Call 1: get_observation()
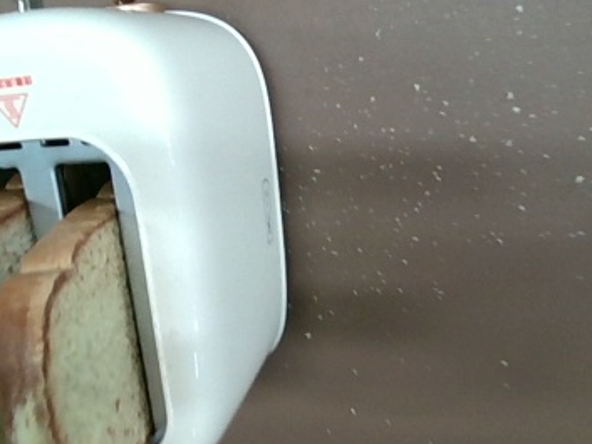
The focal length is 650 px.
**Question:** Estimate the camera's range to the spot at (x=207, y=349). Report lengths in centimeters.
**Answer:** 28.5 centimetres.

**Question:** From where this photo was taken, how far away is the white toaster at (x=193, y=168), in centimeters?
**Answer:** 27.3 centimetres.

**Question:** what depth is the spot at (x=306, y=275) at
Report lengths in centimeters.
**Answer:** 43.3 centimetres.

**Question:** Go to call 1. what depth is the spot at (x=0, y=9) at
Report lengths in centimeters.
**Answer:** 42.4 centimetres.

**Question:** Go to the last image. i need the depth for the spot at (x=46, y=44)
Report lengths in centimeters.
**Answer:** 25.4 centimetres.

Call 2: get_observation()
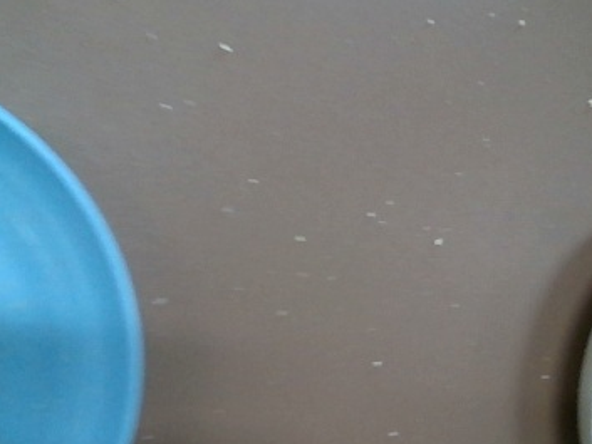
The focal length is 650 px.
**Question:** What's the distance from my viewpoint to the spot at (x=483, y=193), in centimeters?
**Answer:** 31.6 centimetres.

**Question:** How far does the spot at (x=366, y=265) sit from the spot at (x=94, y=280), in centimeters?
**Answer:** 12.1 centimetres.

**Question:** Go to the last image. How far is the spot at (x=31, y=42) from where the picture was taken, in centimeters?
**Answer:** 22.3 centimetres.

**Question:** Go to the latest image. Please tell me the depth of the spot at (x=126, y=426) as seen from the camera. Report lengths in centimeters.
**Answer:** 21.4 centimetres.

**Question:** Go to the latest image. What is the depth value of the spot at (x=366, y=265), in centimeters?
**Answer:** 28.6 centimetres.

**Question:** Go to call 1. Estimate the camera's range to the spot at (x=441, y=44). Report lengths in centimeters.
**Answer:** 38.0 centimetres.

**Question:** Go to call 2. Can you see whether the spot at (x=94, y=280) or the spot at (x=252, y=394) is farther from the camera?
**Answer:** The spot at (x=252, y=394).

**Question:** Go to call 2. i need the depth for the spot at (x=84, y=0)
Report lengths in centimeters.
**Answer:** 23.1 centimetres.

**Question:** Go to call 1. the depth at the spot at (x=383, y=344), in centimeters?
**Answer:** 43.6 centimetres.

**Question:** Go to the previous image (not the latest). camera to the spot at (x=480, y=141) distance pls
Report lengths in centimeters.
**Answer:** 39.0 centimetres.

